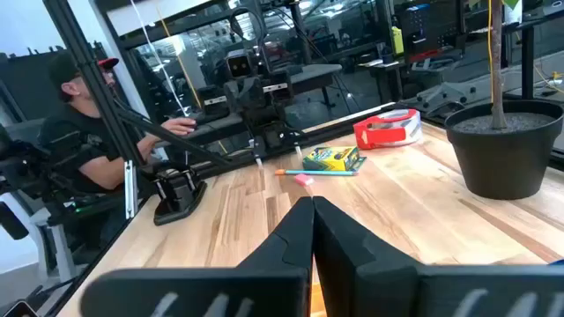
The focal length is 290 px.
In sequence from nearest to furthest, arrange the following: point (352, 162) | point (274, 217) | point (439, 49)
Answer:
1. point (274, 217)
2. point (352, 162)
3. point (439, 49)

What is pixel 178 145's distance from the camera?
2.425 ft

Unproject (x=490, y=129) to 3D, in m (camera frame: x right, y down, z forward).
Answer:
(0.264, -0.037, 0.368)

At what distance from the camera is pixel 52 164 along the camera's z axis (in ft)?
2.45

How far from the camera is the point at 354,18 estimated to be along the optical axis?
3.38m

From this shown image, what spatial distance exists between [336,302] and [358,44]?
376.1 centimetres

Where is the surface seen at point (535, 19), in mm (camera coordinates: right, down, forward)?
(2261, -1267, 2578)

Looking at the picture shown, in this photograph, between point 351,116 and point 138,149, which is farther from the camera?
point 351,116

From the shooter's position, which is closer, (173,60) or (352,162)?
(352,162)

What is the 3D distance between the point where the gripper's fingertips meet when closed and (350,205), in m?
0.35

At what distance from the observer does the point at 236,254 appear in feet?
1.36

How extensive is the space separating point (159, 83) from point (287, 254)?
13.455ft

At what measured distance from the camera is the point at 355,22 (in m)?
3.39

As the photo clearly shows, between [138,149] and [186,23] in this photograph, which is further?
[186,23]

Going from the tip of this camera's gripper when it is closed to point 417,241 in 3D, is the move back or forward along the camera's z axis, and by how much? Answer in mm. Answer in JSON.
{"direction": "forward", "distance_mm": 229}

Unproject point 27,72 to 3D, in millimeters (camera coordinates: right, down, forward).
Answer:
(-2321, -769, 2522)

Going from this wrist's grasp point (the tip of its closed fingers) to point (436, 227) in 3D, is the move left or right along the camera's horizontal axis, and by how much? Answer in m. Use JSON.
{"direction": "right", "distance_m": 0.174}

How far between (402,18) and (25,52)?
3361mm

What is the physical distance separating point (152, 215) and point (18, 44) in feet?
10.28

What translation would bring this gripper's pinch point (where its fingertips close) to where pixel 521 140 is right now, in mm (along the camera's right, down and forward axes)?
(247, -38, 201)

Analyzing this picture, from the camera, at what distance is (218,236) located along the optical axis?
478mm

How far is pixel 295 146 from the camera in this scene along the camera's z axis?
2.488 ft

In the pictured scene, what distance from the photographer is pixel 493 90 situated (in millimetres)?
350

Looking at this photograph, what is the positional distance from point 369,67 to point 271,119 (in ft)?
7.36

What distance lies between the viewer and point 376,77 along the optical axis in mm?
2934

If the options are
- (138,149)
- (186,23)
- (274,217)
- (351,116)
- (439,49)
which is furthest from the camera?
(186,23)

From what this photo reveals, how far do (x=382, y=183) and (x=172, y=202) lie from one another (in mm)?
449
